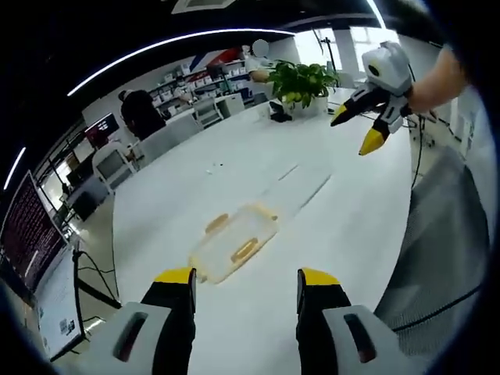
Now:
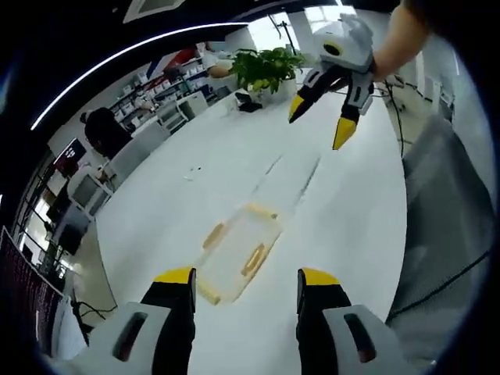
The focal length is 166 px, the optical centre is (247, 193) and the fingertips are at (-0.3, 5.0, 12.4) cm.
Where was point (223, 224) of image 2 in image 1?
[227, 215]
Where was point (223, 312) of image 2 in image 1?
[209, 292]
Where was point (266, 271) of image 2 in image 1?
[256, 262]
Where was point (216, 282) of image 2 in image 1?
[207, 263]
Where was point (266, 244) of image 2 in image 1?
[260, 239]
